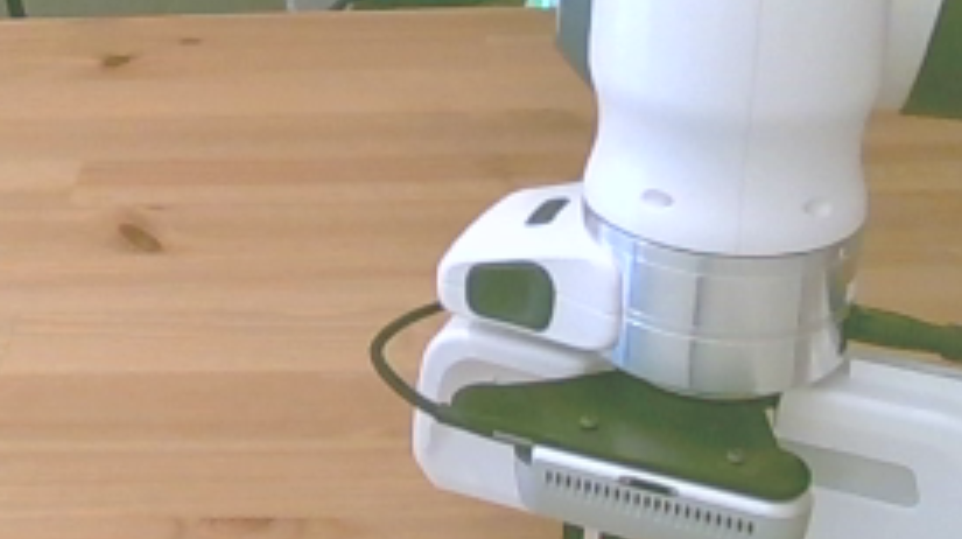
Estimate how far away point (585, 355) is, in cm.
44.1
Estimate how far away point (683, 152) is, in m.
0.391
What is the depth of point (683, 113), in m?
0.385
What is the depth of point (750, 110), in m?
0.378
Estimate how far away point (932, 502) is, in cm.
41.7
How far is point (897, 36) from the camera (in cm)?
45.2
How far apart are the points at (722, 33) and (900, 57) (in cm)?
11.4
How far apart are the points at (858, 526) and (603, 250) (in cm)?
12.0
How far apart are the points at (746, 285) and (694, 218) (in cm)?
2.5
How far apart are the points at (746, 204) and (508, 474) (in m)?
0.147
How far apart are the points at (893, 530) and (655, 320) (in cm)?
10.3
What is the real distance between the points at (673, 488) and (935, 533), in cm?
8.1
